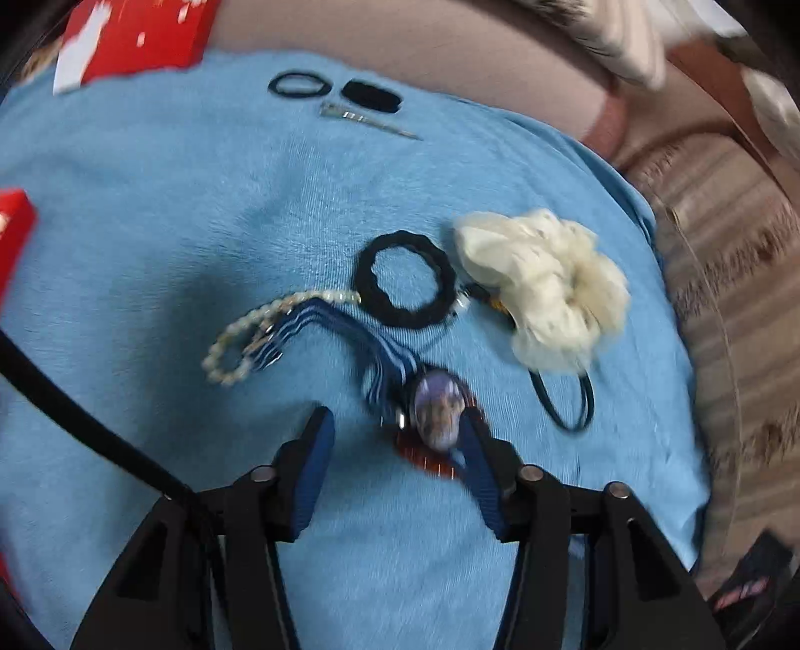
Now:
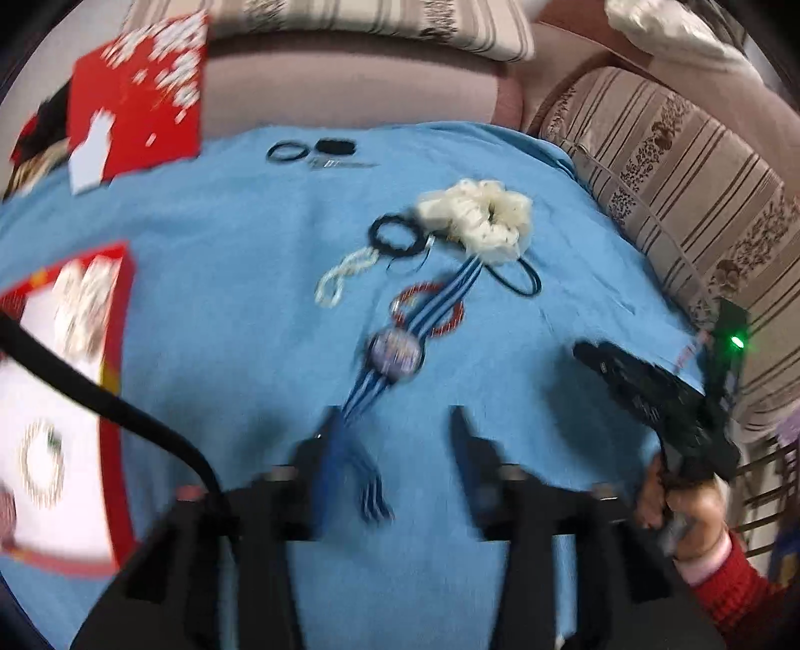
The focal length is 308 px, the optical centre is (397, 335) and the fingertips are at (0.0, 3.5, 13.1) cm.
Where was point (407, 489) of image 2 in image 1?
out of view
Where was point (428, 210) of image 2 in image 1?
[476, 245]
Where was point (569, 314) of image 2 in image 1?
[604, 462]
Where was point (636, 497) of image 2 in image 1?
out of view
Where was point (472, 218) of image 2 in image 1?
[546, 291]
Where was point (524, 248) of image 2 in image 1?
[593, 355]
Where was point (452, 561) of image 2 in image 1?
out of view
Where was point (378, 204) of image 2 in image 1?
[394, 206]
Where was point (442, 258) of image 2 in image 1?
[472, 341]
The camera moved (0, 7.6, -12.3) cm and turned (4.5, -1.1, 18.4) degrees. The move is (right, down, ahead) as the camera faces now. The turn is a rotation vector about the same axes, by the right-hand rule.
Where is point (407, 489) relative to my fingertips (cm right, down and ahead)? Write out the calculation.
In image 1: out of view, so can't triangulate
Depth ≈ 17.4 cm
Right of the camera ≈ 0.6 cm
Down from the camera ≈ 9.6 cm
From the fingertips = (right, down, depth) − fingertips = (0.6, 9.6, 17.4) − (0.0, 3.5, 13.1) = (0.6, 6.1, 4.3) cm
Would closing now pinch that exact spot? no
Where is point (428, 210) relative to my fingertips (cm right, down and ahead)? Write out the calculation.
In image 1: (476, 245)
Lens distortion: too large to triangulate
Depth ≈ 28.9 cm
Right of the camera ≈ 3.0 cm
Down from the camera ≈ -12.5 cm
From the fingertips = (right, down, depth) − fingertips = (3.0, -12.5, 28.9) − (0.0, 3.5, 13.1) = (3.0, -16.0, 15.8) cm
Would closing now pinch that exact spot? no
